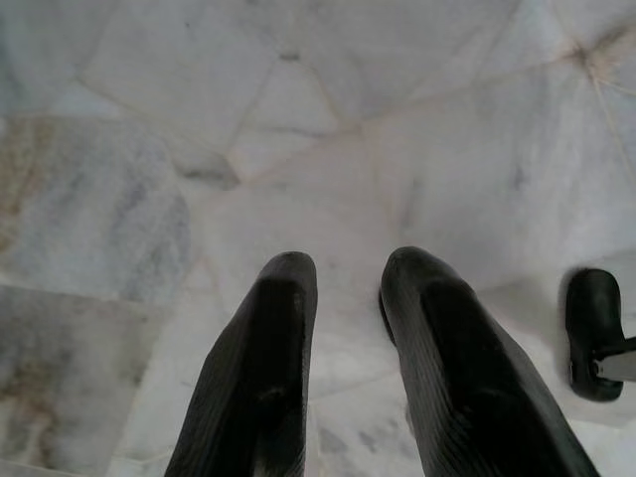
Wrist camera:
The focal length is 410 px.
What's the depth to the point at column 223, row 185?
The camera is 690 millimeters from the point at column 223, row 185.
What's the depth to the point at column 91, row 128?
The camera is 760 millimeters from the point at column 91, row 128.
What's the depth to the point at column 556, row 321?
The camera is 625 millimeters from the point at column 556, row 321.
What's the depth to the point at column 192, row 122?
The camera is 704 millimeters from the point at column 192, row 122.
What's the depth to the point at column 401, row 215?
The camera is 652 millimeters from the point at column 401, row 215.
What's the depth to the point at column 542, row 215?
The camera is 634 millimeters from the point at column 542, row 215.
